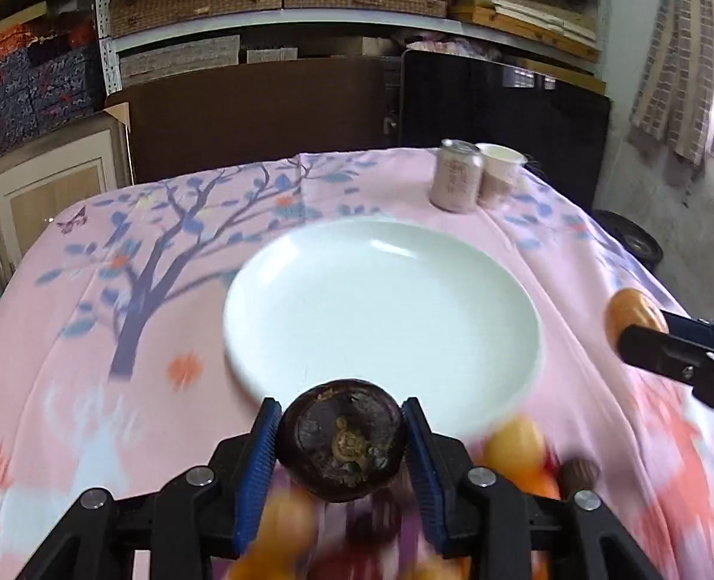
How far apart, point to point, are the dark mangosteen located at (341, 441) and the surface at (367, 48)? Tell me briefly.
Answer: They're about 127.0 centimetres apart.
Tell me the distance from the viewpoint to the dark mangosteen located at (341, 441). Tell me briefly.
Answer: Looks like 9.6 centimetres.
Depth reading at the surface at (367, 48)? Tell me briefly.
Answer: About 103.0 centimetres from the camera.
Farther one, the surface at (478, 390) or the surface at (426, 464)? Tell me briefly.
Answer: The surface at (478, 390) is the farther one.
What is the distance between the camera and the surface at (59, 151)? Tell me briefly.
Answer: It's about 80.6 centimetres away.
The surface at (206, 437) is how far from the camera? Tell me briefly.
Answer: Maybe 21.9 centimetres.
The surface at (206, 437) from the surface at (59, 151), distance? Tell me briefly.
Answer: That's roughly 116.8 centimetres.
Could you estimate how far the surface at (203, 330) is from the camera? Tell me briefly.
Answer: Around 29.3 centimetres.
